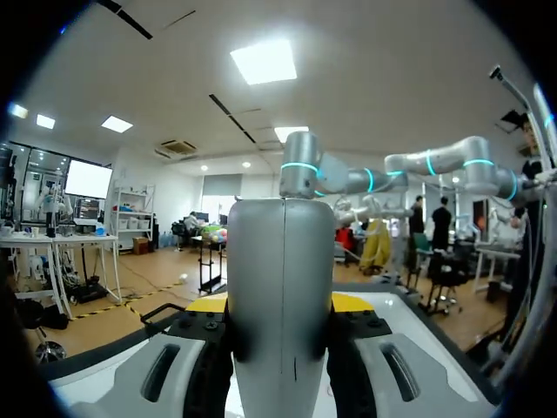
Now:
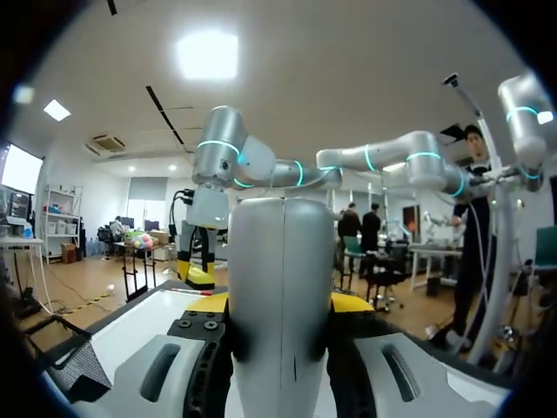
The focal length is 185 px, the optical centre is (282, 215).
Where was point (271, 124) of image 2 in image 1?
[340, 120]
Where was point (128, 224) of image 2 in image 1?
[203, 218]
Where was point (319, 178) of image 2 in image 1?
[388, 184]
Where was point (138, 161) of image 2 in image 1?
[211, 161]
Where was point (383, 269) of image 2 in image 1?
[449, 269]
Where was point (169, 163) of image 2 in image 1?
[242, 161]
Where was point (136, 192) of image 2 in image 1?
[210, 188]
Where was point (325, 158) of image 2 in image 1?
[392, 164]
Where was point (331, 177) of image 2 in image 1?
[398, 181]
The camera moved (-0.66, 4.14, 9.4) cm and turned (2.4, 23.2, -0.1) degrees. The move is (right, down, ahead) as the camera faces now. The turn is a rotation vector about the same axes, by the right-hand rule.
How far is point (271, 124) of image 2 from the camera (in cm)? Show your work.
Match in image 1: (340, 120)
Lens distortion: too large to triangulate
Depth by eye ≈ 268.8 cm
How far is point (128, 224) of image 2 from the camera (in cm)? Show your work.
Match in image 1: (203, 218)
Lens distortion: too large to triangulate
Depth by eye ≈ 380.7 cm
